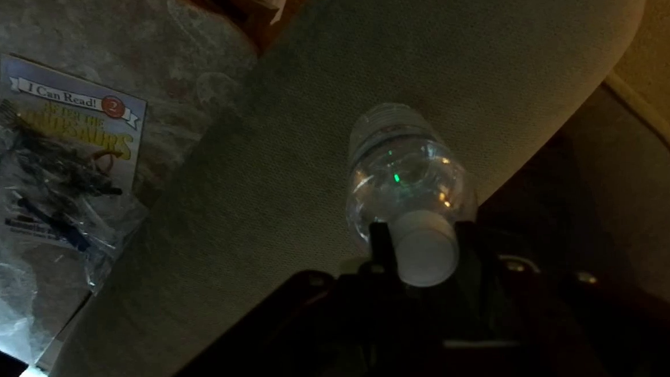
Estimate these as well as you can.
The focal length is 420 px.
farthest of the spot at pixel (610, 46) and the book at (74, 93): The book at (74, 93).
camera proximity the spot at pixel (201, 85) vs the spot at pixel (277, 86): The spot at pixel (277, 86).
the spot at pixel (145, 222) camera depth: 46 centimeters.
proximity winner the spot at pixel (246, 181) vs the spot at pixel (647, 257): The spot at pixel (246, 181).
